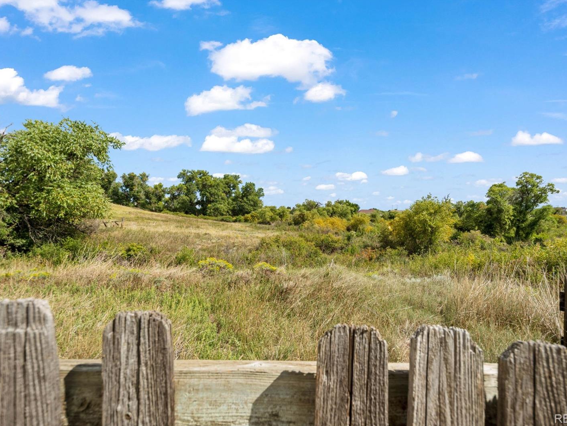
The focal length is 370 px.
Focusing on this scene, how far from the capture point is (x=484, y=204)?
96.0ft

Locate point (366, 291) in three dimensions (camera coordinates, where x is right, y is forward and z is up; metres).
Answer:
(1.58, 6.94, -1.49)

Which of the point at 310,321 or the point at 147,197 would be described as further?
the point at 147,197

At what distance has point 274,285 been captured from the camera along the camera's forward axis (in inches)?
271

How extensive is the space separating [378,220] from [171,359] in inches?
1574

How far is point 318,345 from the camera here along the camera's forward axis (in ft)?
3.22

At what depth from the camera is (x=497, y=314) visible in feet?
17.3

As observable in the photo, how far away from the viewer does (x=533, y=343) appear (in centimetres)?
95

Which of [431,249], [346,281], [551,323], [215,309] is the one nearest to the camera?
[551,323]

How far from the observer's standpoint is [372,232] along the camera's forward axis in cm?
2961

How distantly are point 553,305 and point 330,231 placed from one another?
2978cm

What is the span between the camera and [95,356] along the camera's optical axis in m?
3.49

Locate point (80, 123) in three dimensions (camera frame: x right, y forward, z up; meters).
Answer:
(-10.53, 19.54, 4.62)

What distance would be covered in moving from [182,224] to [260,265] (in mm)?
33878

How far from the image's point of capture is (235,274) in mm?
8128

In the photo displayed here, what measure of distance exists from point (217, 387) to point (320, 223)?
127ft

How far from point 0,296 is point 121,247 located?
437 inches

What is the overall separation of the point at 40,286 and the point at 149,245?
47.7 feet

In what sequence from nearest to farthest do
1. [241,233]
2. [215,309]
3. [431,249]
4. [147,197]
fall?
[215,309], [431,249], [241,233], [147,197]

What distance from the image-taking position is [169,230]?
1293 inches

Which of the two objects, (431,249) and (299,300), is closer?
(299,300)

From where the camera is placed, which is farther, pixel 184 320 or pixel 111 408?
pixel 184 320

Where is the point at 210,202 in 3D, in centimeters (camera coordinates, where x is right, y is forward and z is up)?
(-1415, 7153, 195)
